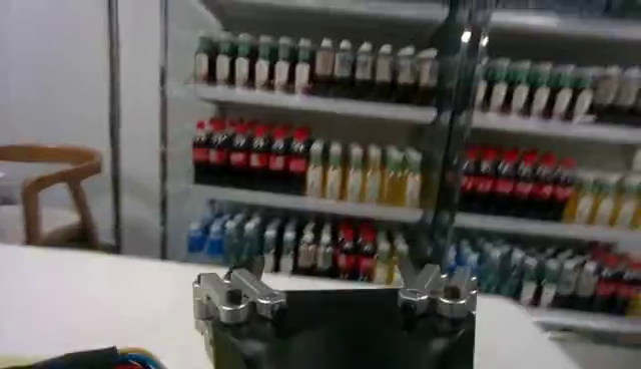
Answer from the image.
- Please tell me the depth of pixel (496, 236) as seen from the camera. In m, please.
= 1.40
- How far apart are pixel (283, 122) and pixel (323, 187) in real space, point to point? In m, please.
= 0.45
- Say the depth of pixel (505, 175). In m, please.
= 1.20
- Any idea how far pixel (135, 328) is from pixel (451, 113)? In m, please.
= 0.99
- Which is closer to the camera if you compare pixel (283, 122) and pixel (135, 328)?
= pixel (135, 328)
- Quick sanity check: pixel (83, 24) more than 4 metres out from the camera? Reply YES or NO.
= NO
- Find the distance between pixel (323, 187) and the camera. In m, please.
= 1.23
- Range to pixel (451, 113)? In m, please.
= 1.04
